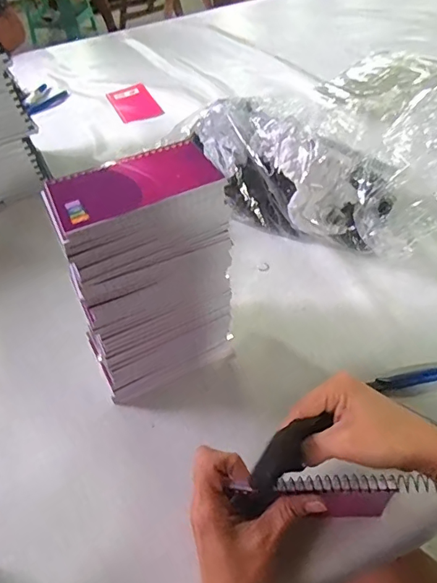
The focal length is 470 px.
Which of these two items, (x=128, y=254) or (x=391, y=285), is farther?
(x=391, y=285)

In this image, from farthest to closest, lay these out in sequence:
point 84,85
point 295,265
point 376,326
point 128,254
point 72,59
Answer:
point 72,59 > point 84,85 > point 295,265 > point 376,326 > point 128,254

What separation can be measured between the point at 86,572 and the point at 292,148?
46.7 cm

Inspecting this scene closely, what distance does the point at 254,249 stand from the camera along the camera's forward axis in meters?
0.617

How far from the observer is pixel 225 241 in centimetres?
40.4

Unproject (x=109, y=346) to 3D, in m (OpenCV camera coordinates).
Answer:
(-0.100, 0.050, 0.430)

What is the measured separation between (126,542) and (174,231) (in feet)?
0.846

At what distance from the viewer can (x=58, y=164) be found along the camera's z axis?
805 mm

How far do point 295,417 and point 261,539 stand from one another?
86mm

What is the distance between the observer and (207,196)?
368mm

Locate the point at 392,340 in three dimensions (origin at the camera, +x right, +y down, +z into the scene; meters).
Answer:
(0.186, 0.052, 0.501)

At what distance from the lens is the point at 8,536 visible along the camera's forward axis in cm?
40.1

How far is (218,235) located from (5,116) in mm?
446

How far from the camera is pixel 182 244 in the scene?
15.31 inches

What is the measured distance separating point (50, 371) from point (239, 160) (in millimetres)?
350

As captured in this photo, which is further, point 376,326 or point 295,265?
point 295,265

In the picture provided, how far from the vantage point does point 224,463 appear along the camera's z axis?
0.333m

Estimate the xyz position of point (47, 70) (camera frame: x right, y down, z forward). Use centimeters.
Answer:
(-37.5, -48.5, 103.1)

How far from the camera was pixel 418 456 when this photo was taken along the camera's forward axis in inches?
12.86

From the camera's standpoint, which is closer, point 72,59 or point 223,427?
point 223,427

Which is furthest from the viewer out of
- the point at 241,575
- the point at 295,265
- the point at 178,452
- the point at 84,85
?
the point at 84,85

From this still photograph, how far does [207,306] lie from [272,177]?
188 mm

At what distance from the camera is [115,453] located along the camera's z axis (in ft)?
1.440
